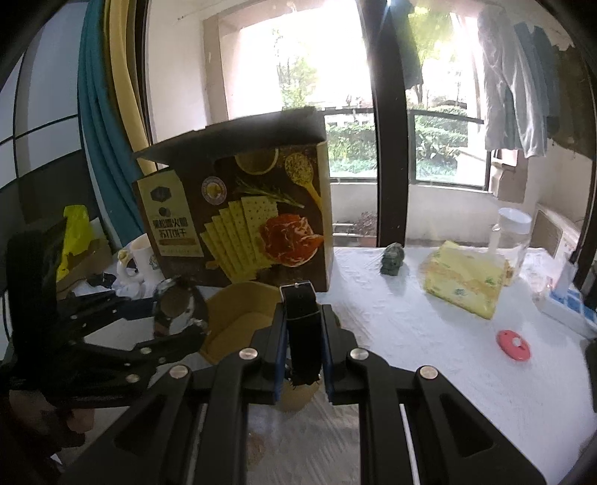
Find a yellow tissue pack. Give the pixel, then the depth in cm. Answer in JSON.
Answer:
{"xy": [466, 280], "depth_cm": 24.7}

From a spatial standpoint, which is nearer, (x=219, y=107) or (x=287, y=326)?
(x=287, y=326)

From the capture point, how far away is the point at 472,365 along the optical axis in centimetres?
17.8

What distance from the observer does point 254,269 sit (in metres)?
0.343

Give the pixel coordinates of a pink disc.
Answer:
[513,345]

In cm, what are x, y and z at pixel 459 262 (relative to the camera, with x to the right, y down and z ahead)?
(22.0, 1.7, 26.4)

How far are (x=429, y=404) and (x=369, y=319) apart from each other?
241mm

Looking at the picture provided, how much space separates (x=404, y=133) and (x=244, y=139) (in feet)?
1.138

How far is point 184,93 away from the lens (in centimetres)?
131.1

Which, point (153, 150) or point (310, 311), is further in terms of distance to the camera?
point (153, 150)

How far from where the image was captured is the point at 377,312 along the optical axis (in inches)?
11.32

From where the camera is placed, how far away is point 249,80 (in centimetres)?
162.5

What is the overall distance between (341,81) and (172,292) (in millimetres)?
2037

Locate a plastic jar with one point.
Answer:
(513, 239)

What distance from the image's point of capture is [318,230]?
294 millimetres

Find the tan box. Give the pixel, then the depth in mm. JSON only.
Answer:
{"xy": [243, 317], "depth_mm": 300}

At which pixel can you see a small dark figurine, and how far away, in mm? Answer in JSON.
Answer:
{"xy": [392, 259], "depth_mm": 341}

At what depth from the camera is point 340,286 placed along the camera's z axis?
35.0 cm

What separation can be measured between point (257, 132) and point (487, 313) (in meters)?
0.375

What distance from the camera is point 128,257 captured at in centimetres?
36.1

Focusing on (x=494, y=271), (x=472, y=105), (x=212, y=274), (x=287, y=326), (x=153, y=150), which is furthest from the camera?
(x=472, y=105)

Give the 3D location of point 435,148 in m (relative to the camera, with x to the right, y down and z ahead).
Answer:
(1.165, -0.885, 1.603)
